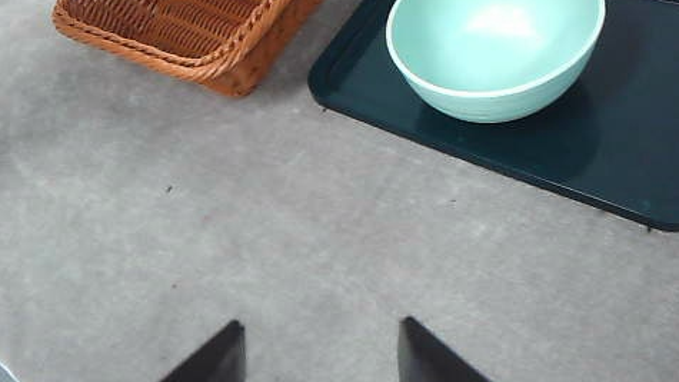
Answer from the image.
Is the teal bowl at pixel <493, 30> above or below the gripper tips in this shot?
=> Above.
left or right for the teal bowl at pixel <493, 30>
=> Right.
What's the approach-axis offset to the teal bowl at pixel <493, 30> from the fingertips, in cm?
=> 32.5cm.
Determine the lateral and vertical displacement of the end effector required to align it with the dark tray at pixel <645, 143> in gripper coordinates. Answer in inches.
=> 7.1in right, then 1.4in down.
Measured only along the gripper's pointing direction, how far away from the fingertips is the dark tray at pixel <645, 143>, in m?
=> 0.239m.
